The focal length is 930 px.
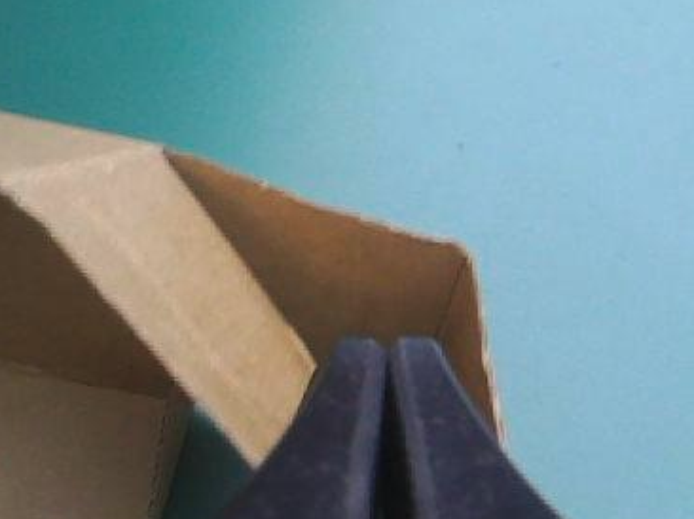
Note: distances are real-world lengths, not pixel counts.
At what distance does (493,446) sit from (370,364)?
0.070 feet

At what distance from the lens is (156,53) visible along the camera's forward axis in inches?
21.08

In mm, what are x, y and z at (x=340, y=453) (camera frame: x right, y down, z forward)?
(-1, 18, 92)

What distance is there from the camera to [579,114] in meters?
0.535

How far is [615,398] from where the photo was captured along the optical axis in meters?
0.454

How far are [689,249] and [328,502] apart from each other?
453 millimetres

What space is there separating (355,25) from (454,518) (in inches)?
19.70

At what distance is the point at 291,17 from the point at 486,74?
122 mm

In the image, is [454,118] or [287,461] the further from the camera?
[454,118]

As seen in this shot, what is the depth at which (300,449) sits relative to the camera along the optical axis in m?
0.092

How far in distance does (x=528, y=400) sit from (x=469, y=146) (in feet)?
0.482

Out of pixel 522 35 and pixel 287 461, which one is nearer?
pixel 287 461

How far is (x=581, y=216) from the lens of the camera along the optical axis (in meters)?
0.501

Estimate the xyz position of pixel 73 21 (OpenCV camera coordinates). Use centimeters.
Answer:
(-16.0, -13.9, 54.2)

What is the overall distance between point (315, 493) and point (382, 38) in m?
0.491

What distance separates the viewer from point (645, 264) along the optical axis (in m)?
0.490

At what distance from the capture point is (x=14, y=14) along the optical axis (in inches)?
21.31

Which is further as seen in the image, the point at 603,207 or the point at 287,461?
the point at 603,207

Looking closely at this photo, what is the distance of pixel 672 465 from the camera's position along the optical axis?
44.1 centimetres

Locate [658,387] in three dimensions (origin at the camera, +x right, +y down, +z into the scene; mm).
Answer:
(150, 61, 458)

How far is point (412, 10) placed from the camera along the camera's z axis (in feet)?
1.852
